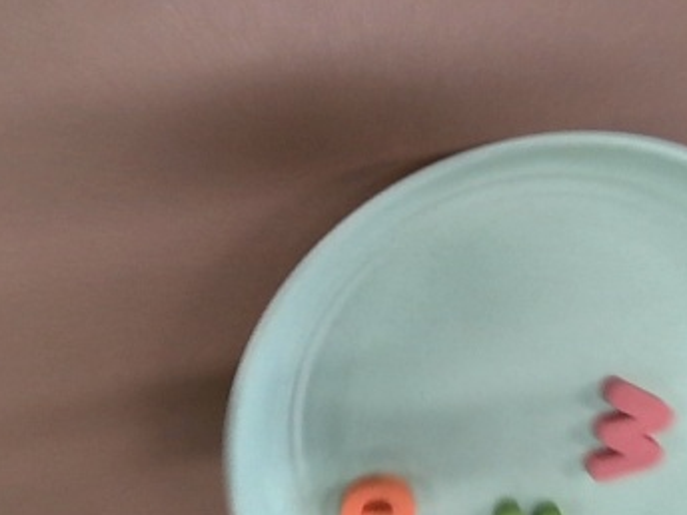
<question>Given 6.1 inches, is the spot at pixel (464, 470) nearer the camera than that?</question>
<answer>no</answer>
<question>Order the spot at pixel (568, 442) and the spot at pixel (654, 156) by distance to the camera: which is closest?</question>
<answer>the spot at pixel (654, 156)</answer>
<question>Where along the depth axis is the spot at pixel (542, 358), counting from the camera?</question>
<answer>9.6 inches</answer>
<question>Report the depth value at the spot at pixel (288, 308).</question>
<answer>8.7 inches</answer>
<question>What's the distance to the spot at pixel (642, 428) from the camera position?</question>
<answer>9.8 inches</answer>
